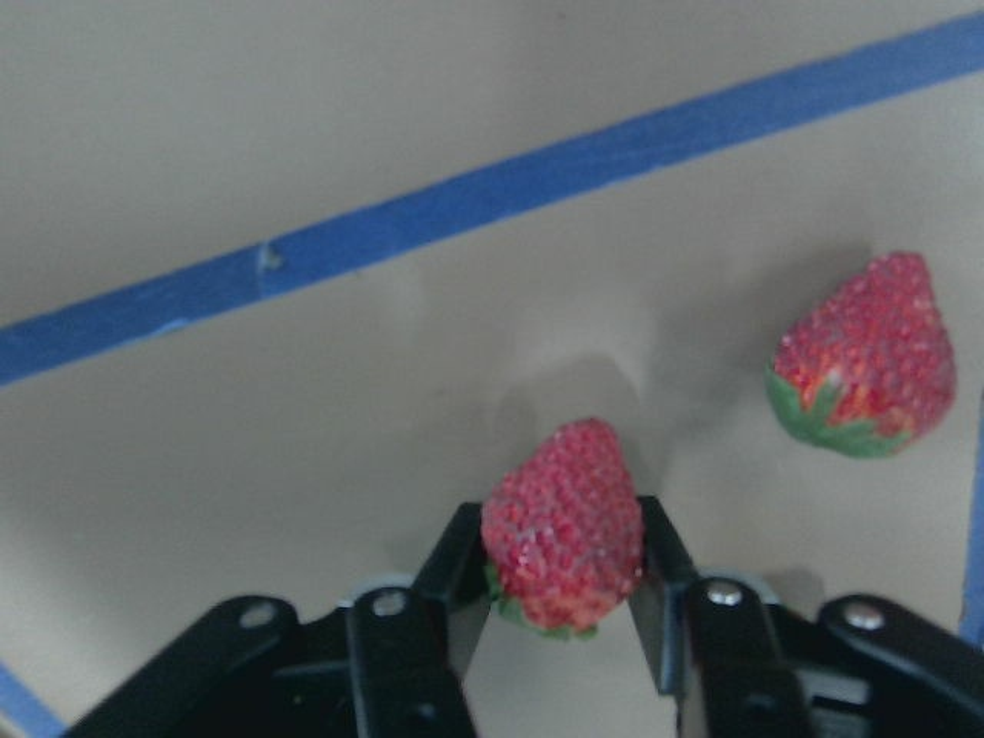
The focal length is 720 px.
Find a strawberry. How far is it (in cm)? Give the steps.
Location: (863, 372)
Edge pixels: (792, 434), (938, 314)
Size in the image = √((938 - 792)² + (434 - 314)²) = 189 px
True size ≈ 3.3 cm
Distance = focal length · true size / size in the image = 720 · 3.3 / 189 = 12.6 cm
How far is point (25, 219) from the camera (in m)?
0.113
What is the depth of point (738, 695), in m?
0.082
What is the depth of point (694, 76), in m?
0.117
